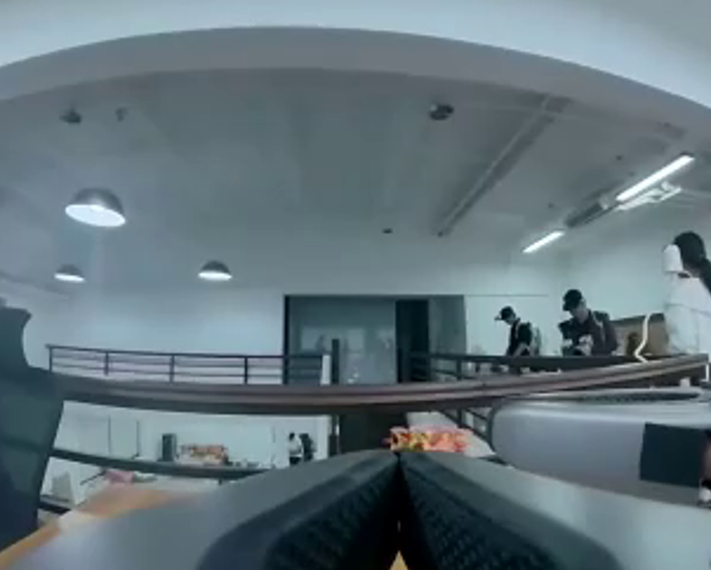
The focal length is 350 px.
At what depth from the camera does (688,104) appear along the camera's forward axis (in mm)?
1295

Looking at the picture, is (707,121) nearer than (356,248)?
Yes

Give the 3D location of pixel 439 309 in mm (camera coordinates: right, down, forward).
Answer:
(1679, 505, 7013)

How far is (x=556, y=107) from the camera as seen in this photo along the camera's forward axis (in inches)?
126.89

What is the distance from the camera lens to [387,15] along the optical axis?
1.240 meters

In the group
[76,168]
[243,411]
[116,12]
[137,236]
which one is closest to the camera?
[243,411]

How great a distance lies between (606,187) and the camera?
4.780 metres

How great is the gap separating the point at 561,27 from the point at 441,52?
2.209 feet

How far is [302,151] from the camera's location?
441.1cm

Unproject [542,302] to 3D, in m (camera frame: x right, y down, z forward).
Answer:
(3.860, 0.378, 6.732)

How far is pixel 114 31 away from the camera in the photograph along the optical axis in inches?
46.48

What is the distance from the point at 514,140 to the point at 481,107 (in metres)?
0.747

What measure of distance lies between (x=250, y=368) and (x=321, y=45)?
6.386 meters

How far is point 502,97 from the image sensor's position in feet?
10.747

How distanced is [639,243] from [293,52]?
6.545 metres

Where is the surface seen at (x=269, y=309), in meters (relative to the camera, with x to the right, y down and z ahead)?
(-1.638, 0.470, 6.747)

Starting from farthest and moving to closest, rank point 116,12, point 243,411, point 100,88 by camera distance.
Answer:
point 100,88
point 116,12
point 243,411

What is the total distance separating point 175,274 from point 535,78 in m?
6.846

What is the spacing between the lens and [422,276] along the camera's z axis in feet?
22.418

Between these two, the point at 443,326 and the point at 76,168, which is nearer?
the point at 76,168

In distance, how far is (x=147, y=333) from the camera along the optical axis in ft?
21.650

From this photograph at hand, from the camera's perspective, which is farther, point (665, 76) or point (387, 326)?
point (387, 326)

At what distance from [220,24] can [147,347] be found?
6.861 metres
